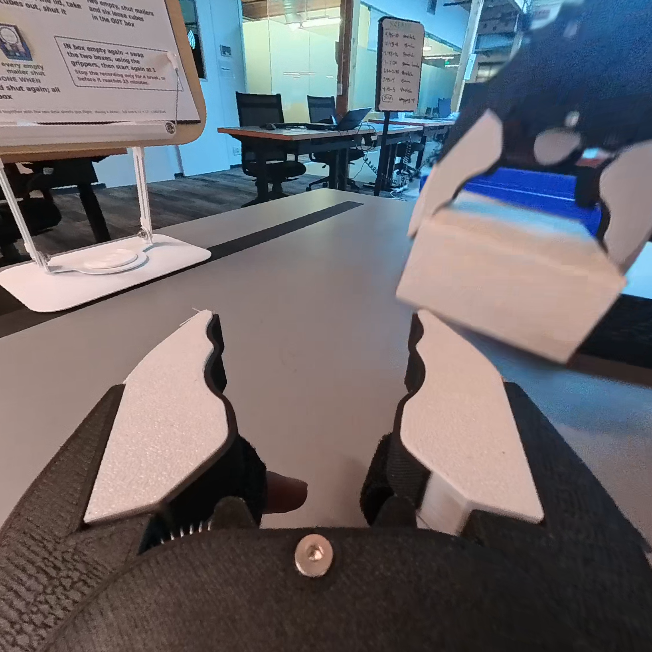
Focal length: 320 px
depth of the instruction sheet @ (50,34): 31 cm
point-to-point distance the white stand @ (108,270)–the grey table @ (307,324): 28 cm
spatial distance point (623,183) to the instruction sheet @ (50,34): 50 cm
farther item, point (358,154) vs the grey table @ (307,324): point (358,154)
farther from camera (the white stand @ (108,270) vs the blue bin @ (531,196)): the blue bin
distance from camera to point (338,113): 445 cm
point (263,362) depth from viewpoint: 28 cm
